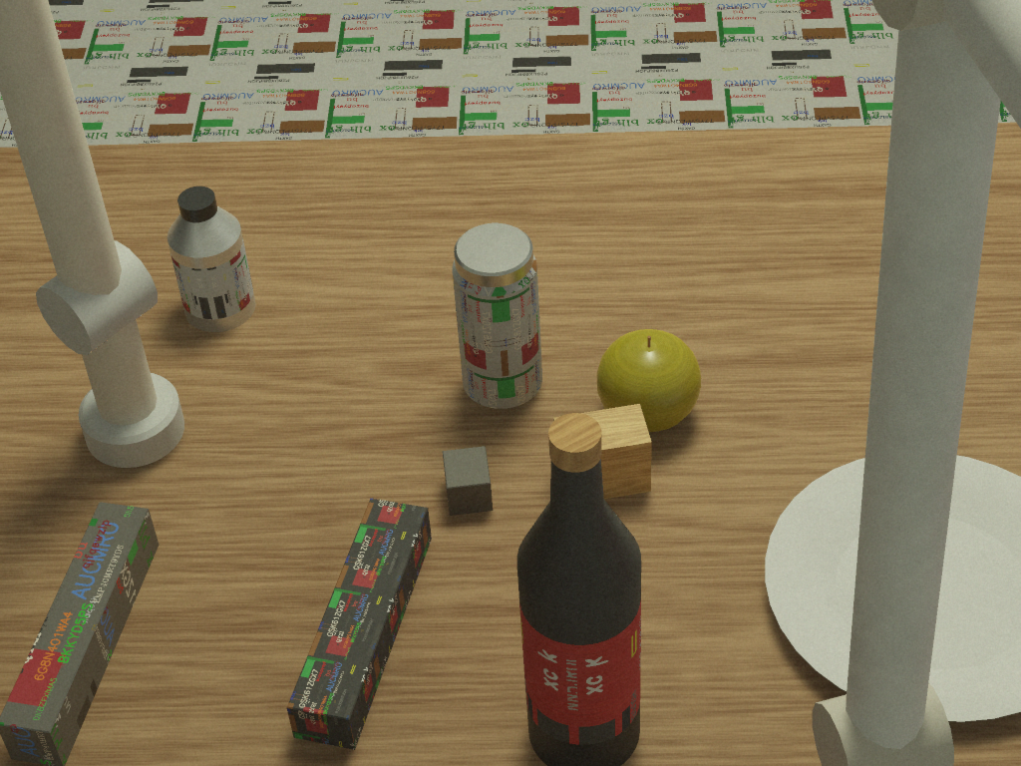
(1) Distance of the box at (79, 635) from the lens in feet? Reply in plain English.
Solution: The distance between the lens and the box at (79, 635) is 4.2 ft.
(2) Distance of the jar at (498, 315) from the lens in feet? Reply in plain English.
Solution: The distance between the lens and the jar at (498, 315) is 4.6 ft.
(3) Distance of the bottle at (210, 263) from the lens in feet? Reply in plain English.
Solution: The distance between the lens and the bottle at (210, 263) is 4.9 ft.
